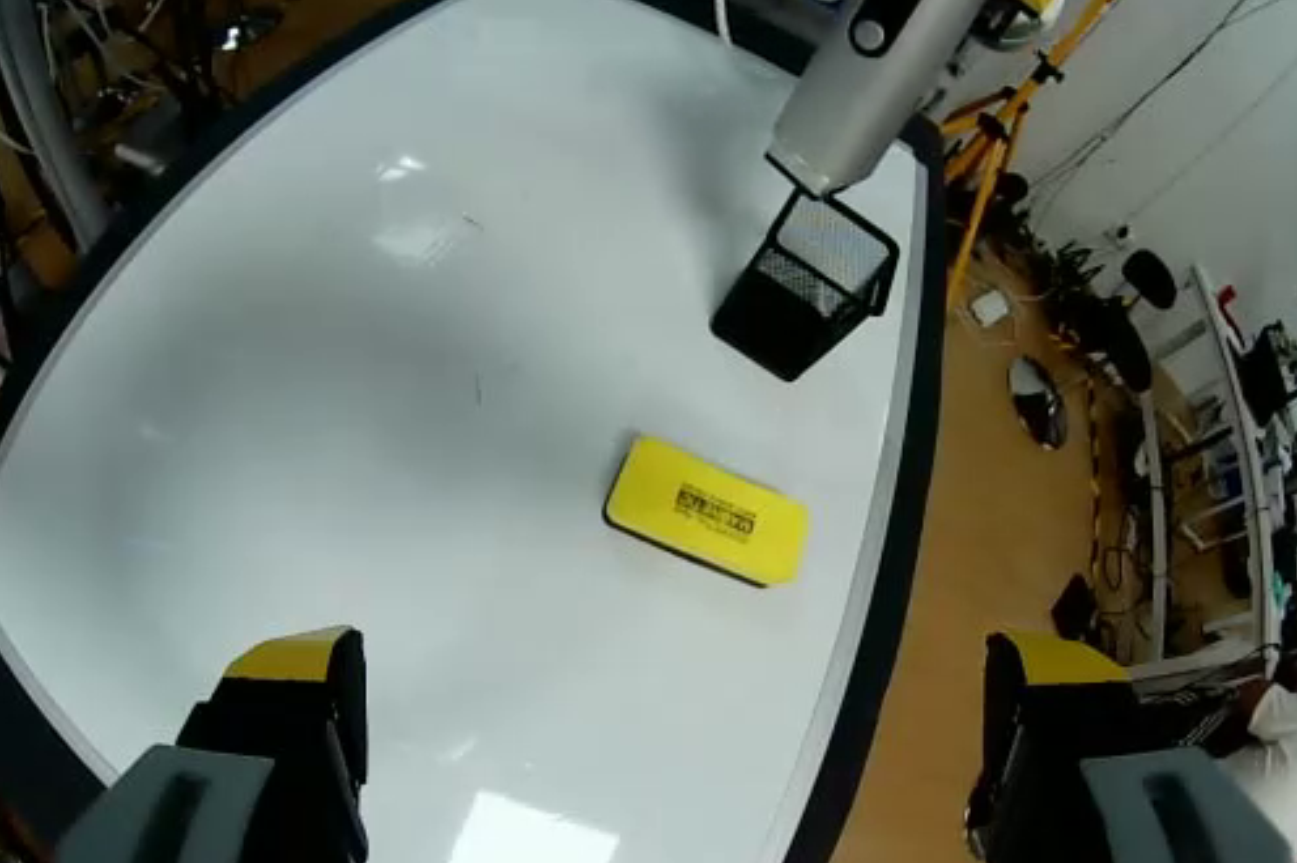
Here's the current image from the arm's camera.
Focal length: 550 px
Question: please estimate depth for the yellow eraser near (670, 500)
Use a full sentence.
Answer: From where the picture was taken, the yellow eraser near (670, 500) is about 288 mm away.

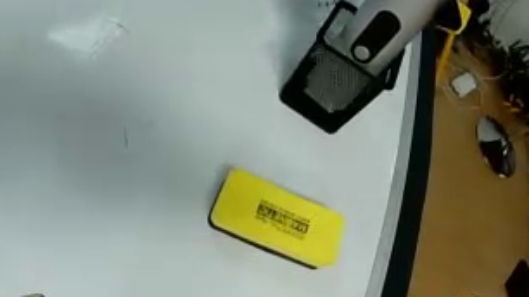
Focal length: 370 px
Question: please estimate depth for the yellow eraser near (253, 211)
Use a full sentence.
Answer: From where the picture was taken, the yellow eraser near (253, 211) is about 289 mm away.

